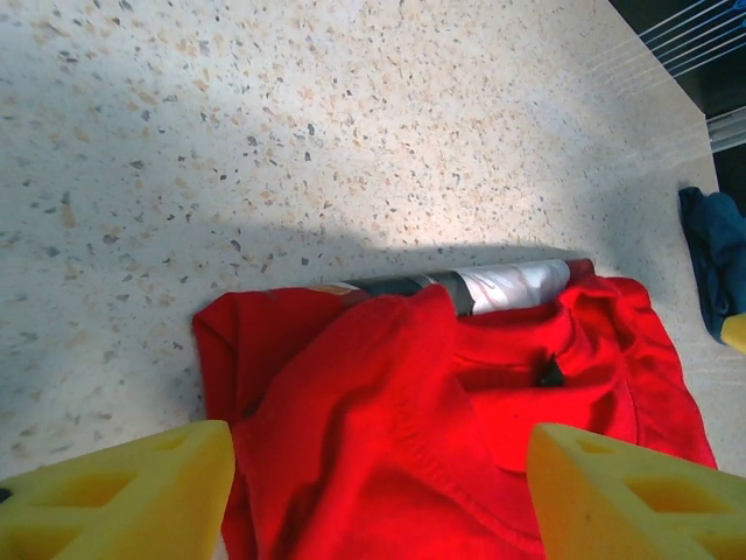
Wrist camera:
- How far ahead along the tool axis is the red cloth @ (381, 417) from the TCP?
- 28 millimetres.
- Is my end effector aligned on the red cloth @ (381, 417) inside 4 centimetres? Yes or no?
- Yes.
